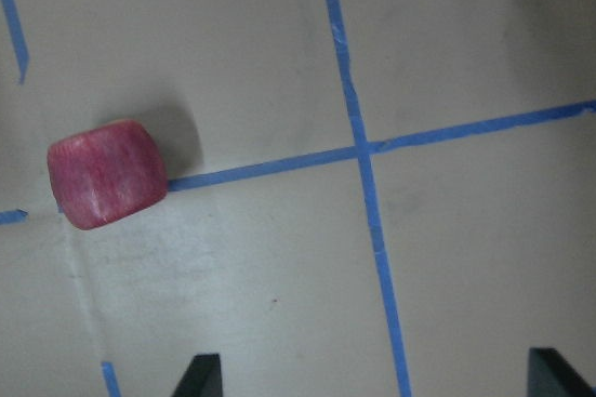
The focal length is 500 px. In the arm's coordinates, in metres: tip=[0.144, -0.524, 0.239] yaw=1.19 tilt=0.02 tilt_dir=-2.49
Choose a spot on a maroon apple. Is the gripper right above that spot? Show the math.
Maroon apple: pixel (107, 172)
Going straight down, the gripper lands at: (357, 225)
Offset right in the image ≈ -0.168 m
Offset up in the image ≈ 0.053 m
Image right, in the arm's axes = (cos(yaw), sin(yaw)) = (cos(1.19), sin(1.19)) = (0.372, 0.928)
Image up, in the arm's axes = (-sin(yaw), cos(yaw)) = (-0.928, 0.372)
Move = offset right * image right + offset up * image up = -0.168 * (0.372, 0.928) + 0.053 * (-0.928, 0.372) = (-0.112, -0.136) m
Goal = tip + move = (0.144, -0.524) + (-0.112, -0.136) = (0.032, -0.660) m
Distance to move = sqrt((-0.112)^2 + (-0.136)^2) = 0.176 m
Lined up (within 0.02 m)? 0.176 >= 0.02, so no
